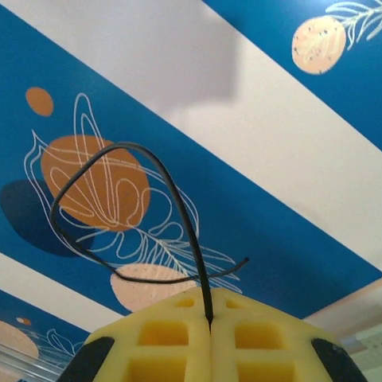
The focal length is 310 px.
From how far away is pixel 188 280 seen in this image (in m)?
0.526

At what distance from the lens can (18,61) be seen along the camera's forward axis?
359 millimetres

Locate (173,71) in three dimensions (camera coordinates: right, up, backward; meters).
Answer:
(-0.018, 0.126, -0.328)

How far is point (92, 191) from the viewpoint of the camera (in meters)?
0.451

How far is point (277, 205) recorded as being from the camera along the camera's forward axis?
0.402 m

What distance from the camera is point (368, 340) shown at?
0.465 metres

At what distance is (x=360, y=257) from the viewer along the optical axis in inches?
16.91

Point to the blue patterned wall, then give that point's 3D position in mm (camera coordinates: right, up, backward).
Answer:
(313, 207), at (157, -21, -393)

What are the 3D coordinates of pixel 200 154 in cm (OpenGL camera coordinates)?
(1.2, 4.4, -38.0)

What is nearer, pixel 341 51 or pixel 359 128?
pixel 341 51

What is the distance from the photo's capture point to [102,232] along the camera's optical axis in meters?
0.497

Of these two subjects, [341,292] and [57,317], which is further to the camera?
[57,317]

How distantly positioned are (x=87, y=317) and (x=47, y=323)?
11.6 centimetres

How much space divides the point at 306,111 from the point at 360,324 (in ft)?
1.331

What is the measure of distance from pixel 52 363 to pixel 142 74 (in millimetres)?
825

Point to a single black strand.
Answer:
(186, 215)

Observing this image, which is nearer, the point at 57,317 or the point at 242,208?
the point at 242,208

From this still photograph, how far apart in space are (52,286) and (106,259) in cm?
16.2

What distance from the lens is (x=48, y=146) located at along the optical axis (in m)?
0.419
